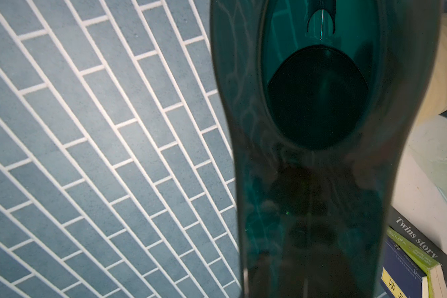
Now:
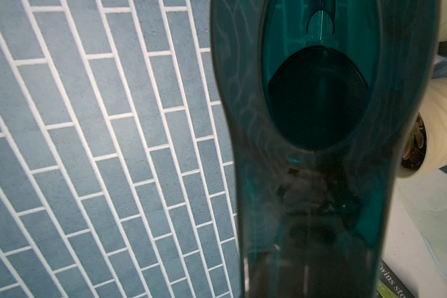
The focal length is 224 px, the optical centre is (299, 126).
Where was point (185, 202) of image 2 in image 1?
[204, 192]
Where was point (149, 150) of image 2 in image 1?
[159, 150]
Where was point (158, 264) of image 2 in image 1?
[193, 250]
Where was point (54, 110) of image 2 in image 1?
[66, 129]
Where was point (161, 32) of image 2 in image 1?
[142, 33]
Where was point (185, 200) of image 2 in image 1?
[203, 189]
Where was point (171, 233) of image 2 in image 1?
[198, 221]
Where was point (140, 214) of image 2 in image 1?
[166, 209]
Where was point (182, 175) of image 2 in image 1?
[195, 167]
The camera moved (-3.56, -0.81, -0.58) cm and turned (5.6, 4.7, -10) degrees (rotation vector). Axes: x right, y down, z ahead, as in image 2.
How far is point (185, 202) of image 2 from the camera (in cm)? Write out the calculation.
Match in image 1: (204, 192)
Lens distortion: small, but non-square pixels can throw off triangulation
Depth by eye ≈ 47.4 cm
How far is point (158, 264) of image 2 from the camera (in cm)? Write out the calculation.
Match in image 1: (193, 250)
Lens distortion: small, but non-square pixels can throw off triangulation
Depth by eye ≈ 49.1 cm
